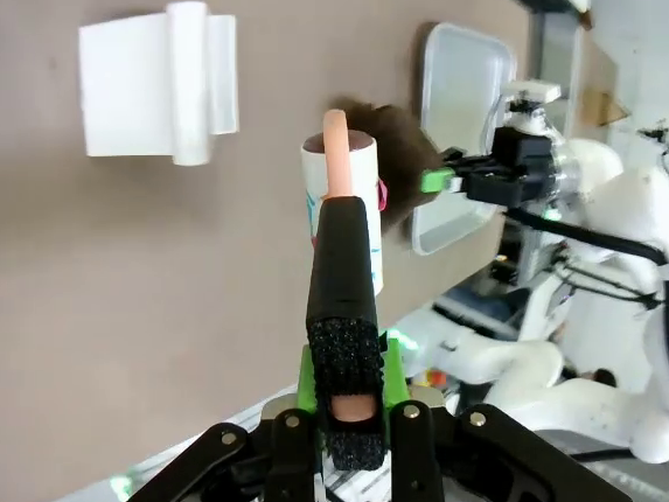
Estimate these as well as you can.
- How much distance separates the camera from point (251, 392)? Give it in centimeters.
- Around 52.6 cm.
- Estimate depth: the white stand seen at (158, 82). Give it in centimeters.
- Maybe 26.0 cm.
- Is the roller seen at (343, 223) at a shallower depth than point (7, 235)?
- Yes.
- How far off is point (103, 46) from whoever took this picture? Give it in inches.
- It's 9.9 in away.
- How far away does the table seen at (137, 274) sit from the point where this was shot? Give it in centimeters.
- That's 35.8 cm.
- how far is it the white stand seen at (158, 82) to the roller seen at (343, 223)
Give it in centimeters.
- Close to 19.6 cm.
